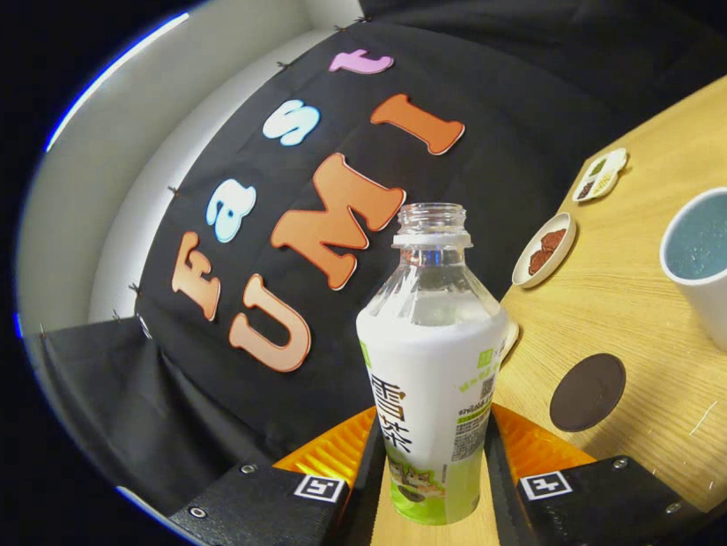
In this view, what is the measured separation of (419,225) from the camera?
9.6cm

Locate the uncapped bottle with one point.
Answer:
(432, 354)

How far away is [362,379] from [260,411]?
0.42 meters

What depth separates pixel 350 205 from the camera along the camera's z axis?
0.78 m

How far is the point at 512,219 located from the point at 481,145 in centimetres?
27.1

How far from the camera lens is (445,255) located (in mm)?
95

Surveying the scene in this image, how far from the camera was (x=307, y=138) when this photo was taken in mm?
849

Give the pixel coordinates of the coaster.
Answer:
(588,391)

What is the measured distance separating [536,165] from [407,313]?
81.9 cm

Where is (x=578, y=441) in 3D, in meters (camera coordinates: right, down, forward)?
(0.157, 0.154, 0.140)

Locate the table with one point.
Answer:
[710, 399]

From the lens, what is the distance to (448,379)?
0.08 meters

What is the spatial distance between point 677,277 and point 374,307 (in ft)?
0.46

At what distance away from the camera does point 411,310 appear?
0.09 meters

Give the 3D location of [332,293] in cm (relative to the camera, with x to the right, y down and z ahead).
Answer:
(-8.7, 6.3, 79.7)

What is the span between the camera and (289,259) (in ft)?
2.74

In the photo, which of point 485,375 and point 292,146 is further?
point 292,146

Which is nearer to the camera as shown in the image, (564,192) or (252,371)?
(564,192)

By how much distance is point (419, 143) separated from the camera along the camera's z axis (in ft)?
2.45

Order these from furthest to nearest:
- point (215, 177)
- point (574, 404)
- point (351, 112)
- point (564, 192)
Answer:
point (215, 177)
point (351, 112)
point (564, 192)
point (574, 404)
